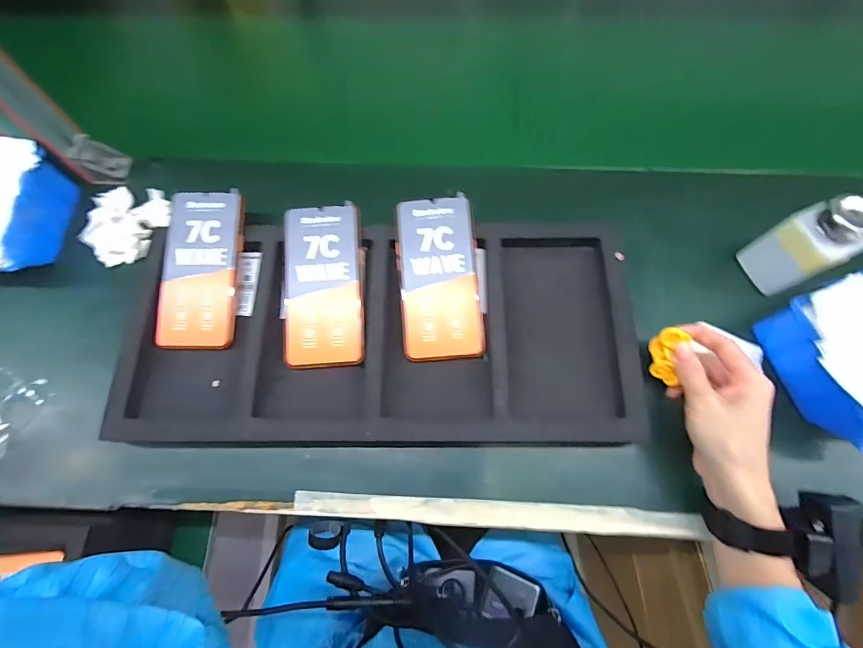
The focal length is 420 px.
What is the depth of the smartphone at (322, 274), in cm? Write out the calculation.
Edges: (323, 206), (322, 366)
Physical size across the line of sight ≈ 16.0 cm
Size in pixels = sqrt((323 - 322)^2 + (366 - 206)^2) = 160 px
Depth = focal length * physical size / size in pixels = 420 * 16.0 / 160 = 42.0 cm
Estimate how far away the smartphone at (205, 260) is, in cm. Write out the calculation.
Edges: (209, 192), (192, 349)
Physical size across the line of sight ≈ 16.2 cm
Size in pixels = sqrt((209 - 192)^2 + (349 - 192)^2) = 158 px
Depth = focal length * physical size / size in pixels = 420 * 16.2 / 158 = 43.1 cm
